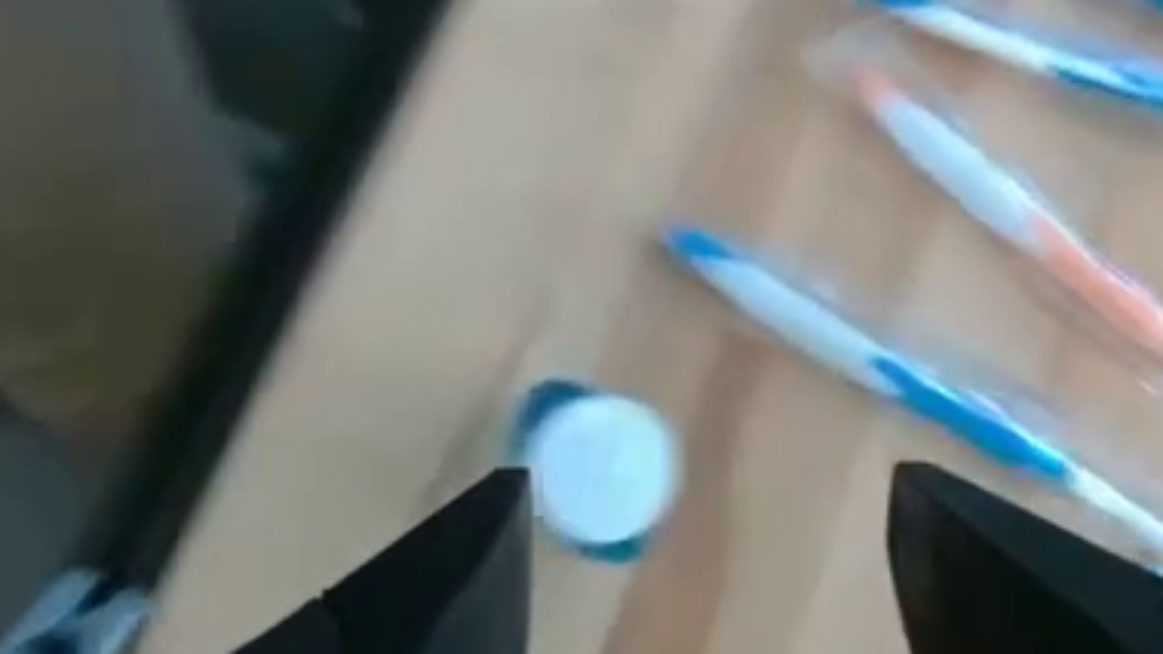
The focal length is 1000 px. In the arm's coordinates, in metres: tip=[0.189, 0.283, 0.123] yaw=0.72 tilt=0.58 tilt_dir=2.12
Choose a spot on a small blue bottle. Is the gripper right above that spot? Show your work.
Small blue bottle: at (593, 471)
Going straight down, the gripper lands at: (673, 532)
Gap right in the image ≈ -0.013 m
Gap up in the image ≈ 0.008 m
Image right, in the arm's axes = (cos(yaw), sin(yaw)) = (cos(0.72), sin(0.72)) = (0.752, 0.659)
Image up, in the arm's axes = (-sin(yaw), cos(yaw)) = (-0.659, 0.752)
Move = gap right × image right + gap up × image up = -0.013 × (0.752, 0.659) + 0.008 × (-0.659, 0.752) = (-0.015, -0.003) m
Target = tip + move = (0.189, 0.283) + (-0.015, -0.003) = (0.174, 0.280) m
Distance to move = √((-0.015)² + (-0.003)²) = 0.015 m
Lined up (within 0.02 m)? 0.015 < 0.02, so yes
